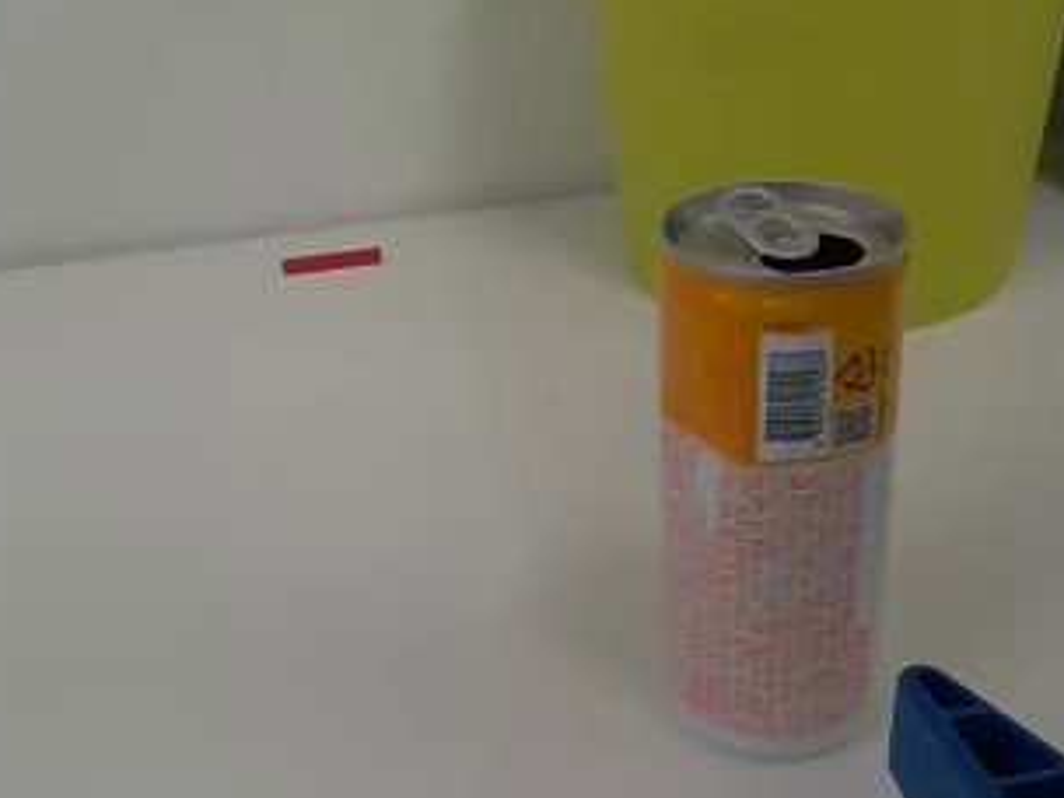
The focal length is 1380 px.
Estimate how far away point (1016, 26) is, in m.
0.468
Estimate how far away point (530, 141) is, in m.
0.663
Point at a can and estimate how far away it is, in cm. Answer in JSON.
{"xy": [778, 463], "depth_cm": 29.5}
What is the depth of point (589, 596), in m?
0.403
